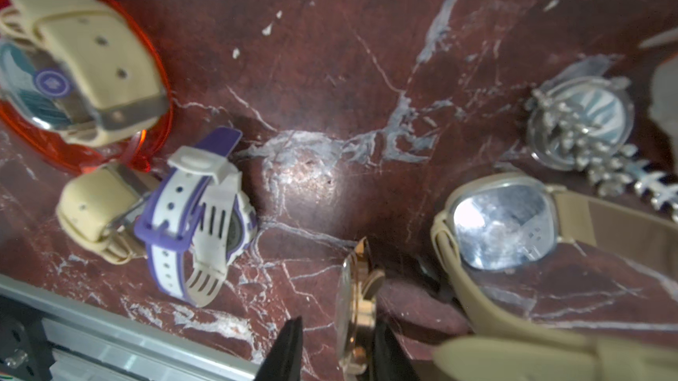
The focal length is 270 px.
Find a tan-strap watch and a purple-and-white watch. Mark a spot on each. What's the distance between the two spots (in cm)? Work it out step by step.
Tan-strap watch: at (502, 227), depth ~ 9.6 cm
Purple-and-white watch: at (196, 215), depth ~ 8.5 cm
Offset in the image plane ~ 10.5 cm
Depth offset = 9.6 - 8.5 = 1.1 cm
Distance = sqrt(offset in the image plane**2 + depth offset**2) = sqrt(10.5**2 + 1.1**2) = 10.6 cm
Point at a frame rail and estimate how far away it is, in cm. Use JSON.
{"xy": [147, 350], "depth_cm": 18.0}
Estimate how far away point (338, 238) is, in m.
0.12
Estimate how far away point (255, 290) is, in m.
0.14
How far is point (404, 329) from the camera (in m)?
0.13
